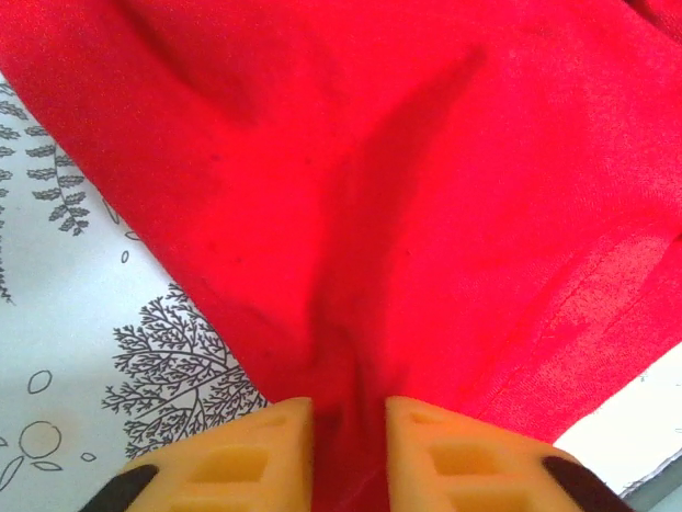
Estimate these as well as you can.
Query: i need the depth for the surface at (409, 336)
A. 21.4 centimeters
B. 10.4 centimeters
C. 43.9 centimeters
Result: B
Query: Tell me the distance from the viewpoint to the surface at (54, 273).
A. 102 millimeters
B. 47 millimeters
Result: A
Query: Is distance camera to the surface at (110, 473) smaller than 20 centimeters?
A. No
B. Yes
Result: B
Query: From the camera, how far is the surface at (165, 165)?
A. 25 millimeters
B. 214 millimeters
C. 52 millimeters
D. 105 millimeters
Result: D
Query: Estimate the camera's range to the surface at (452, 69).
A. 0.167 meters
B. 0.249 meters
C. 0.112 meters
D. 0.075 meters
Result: C
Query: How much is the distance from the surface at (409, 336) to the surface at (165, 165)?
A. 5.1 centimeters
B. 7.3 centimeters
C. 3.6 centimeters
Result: B
